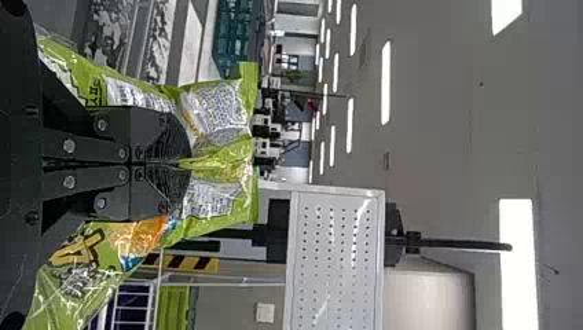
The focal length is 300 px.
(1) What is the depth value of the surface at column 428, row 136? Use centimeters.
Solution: 299 centimetres
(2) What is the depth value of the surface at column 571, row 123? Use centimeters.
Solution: 155 centimetres
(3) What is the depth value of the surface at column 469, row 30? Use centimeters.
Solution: 249 centimetres
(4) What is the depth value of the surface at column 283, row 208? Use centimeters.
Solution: 160 centimetres
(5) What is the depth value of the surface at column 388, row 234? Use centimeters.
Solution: 152 centimetres
